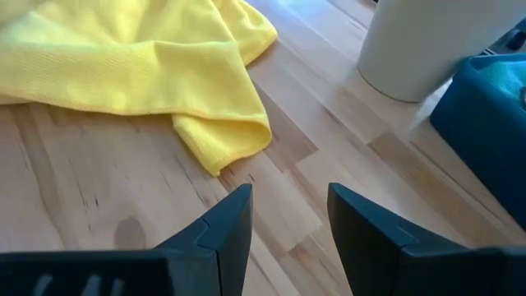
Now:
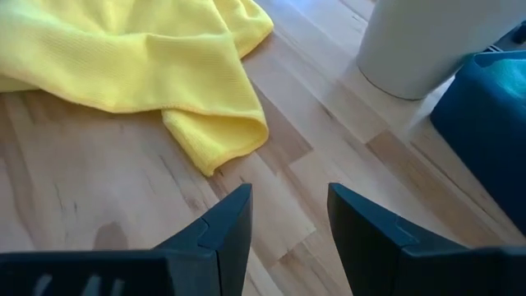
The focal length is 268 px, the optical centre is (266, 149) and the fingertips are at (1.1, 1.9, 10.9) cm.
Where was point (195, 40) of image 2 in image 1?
[201, 47]
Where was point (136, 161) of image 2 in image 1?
[151, 161]
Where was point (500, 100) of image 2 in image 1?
[497, 102]
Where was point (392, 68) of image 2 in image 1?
[392, 72]
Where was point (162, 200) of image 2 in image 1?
[176, 196]
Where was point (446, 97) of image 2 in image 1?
[445, 99]
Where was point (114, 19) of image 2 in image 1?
[125, 29]
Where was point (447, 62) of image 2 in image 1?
[444, 65]
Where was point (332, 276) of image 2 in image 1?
[339, 269]
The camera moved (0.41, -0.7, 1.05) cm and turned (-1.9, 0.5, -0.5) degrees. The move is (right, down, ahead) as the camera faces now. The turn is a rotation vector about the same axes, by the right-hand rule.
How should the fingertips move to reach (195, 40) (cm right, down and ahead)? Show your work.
Match in image 1: (201, 47)
Lens distortion: small
With the camera's turn undone = (201, 47) rotated by (1.9, -0.5, 0.5) degrees = (199, 36)
Disparity in x = 199 - 195 = 4 px, too small to triangulate
Depth by eye ≈ 21.6 cm
Right of the camera = (x - centre x) × depth / focal length = (195 - 266) × 21.6 / 268 = -5.7 cm
Down from the camera = (y - centre y) × depth / focal length = (40 - 149) × 21.6 / 268 = -8.8 cm
Offset = (right, down, depth) - fingertips = (-5.7, -8.8, 21.6) - (1.1, 1.9, 10.9) = (-6.8, -10.7, 10.7) cm
Would the fingertips close on that exact spot? no
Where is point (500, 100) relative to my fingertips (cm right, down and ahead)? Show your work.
Match in image 1: (497, 102)
Lens distortion: small
With the camera's turn undone = (497, 102) rotated by (1.9, -0.5, 0.5) degrees = (495, 95)
Disparity in x = 495 - 500 = -5 px, too small to triangulate
Depth by eye ≈ 20.8 cm
Right of the camera ≈ 18.5 cm
Down from the camera ≈ -3.8 cm
Offset = (right, down, depth) - fingertips = (18.5, -3.8, 20.8) - (1.1, 1.9, 10.9) = (17.4, -5.7, 9.9) cm
Would the fingertips close on that exact spot? no
